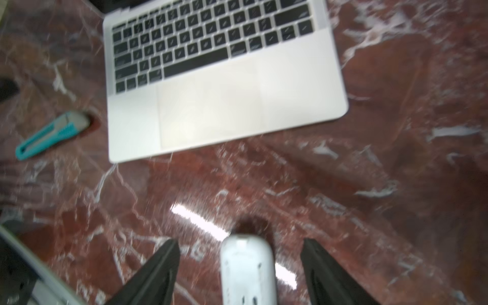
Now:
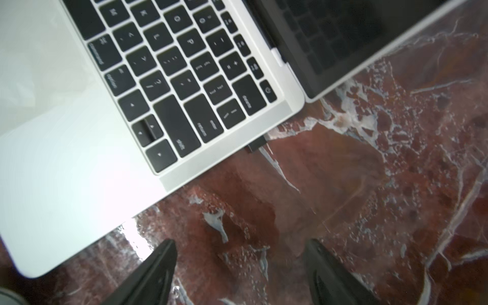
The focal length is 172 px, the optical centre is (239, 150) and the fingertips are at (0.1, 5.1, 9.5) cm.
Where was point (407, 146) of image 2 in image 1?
[444, 10]
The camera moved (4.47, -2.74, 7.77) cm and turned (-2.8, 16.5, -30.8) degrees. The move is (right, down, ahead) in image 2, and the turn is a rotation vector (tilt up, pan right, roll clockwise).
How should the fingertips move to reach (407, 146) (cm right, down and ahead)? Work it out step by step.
Same point in image 1: (444, 10)
Lens distortion: small, but non-square pixels can throw off triangulation
Depth by eye ≈ 14.9 cm
Right of the camera ≈ 14.7 cm
Down from the camera ≈ -0.3 cm
From the fingertips = (right, down, depth) − fingertips = (14.7, -0.3, 14.9) − (0.1, 5.1, 9.5) = (14.6, -5.4, 5.4) cm
Between the fingers? no
